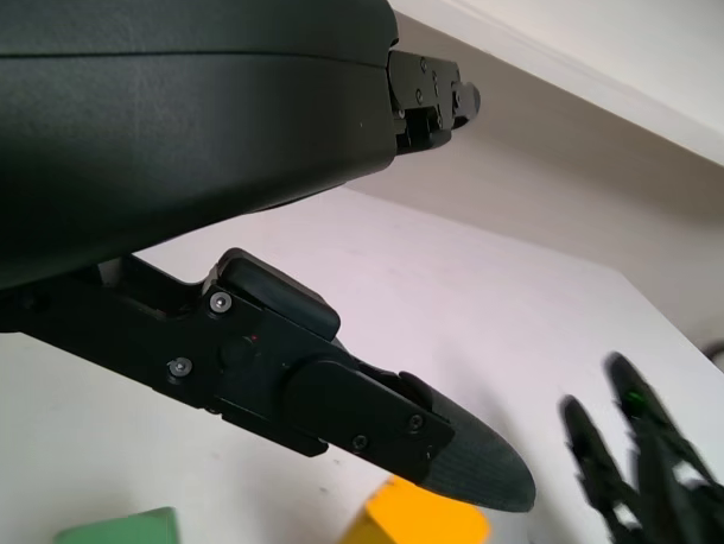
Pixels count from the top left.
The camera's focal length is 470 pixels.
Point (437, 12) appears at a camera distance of 44.8 cm.
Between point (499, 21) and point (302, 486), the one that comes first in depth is point (302, 486).
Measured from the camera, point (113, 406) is 28.3 cm away.
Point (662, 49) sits 54.5 cm from the camera.
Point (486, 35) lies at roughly 46.7 cm from the camera.
